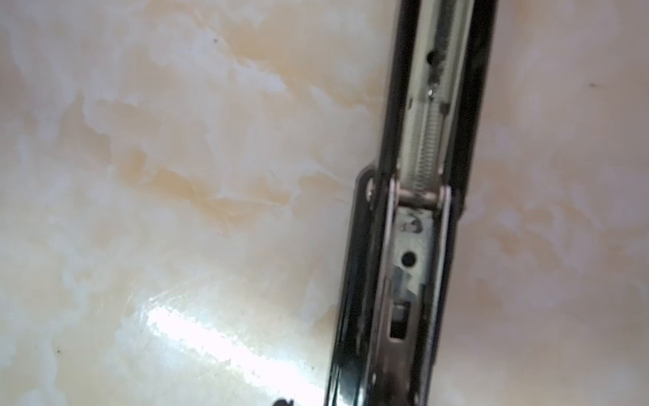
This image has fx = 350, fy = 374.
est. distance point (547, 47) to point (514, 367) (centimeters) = 9.8
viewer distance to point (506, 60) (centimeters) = 10.9
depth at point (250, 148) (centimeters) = 12.0
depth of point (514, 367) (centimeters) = 11.6
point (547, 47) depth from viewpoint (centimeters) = 10.7
